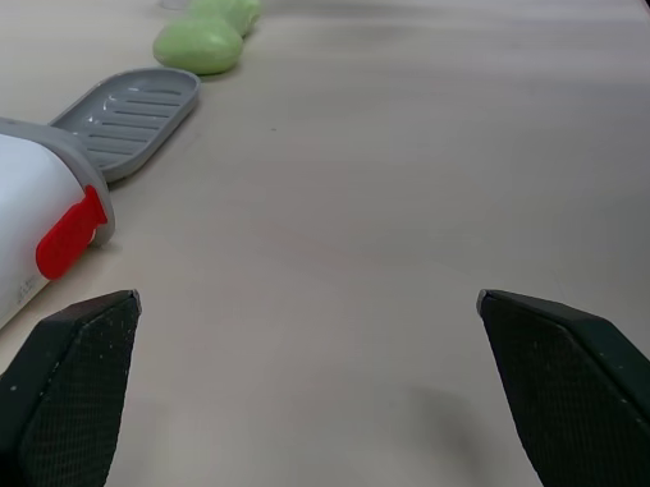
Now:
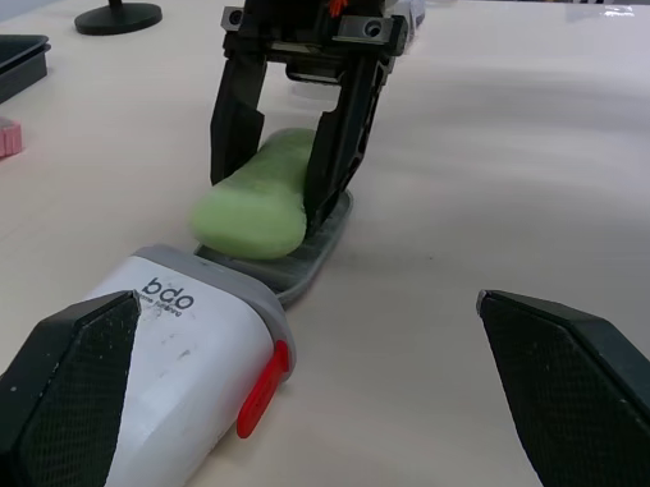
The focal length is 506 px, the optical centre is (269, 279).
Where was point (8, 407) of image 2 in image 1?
on the gripper
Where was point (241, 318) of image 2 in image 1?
[41, 162]
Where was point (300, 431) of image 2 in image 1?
[117, 274]
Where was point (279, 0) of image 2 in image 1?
out of view
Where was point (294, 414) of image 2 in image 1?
[115, 262]
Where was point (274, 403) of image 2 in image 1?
[97, 256]
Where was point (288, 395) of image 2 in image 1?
[112, 248]
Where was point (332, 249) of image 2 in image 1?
[176, 128]
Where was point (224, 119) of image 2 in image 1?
moved
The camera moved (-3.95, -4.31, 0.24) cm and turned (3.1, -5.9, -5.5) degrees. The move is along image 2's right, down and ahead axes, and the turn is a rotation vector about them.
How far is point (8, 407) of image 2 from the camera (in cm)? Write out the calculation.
Same point in image 1: it moves with the camera, so can't triangulate
Depth: about 6.1 cm
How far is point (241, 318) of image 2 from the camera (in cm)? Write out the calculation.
Same point in image 1: (41, 162)
Lens distortion: small
With the camera's turn undone = (41, 162) rotated by (-3.1, 5.9, 5.5) degrees = (113, 177)
Disparity in y = 177 - 318 = -141 px
Pixels from centre = 177 - 279 = -102 px
Depth = (focal length * move down - pixels from centre * move ahead) / disparity = (506 * (-4.31) - (-102) * 0.24) / (-141) = (-2180.86 - (-24.48)) / (-141) = -2156.38 / (-141) = 15.3 cm
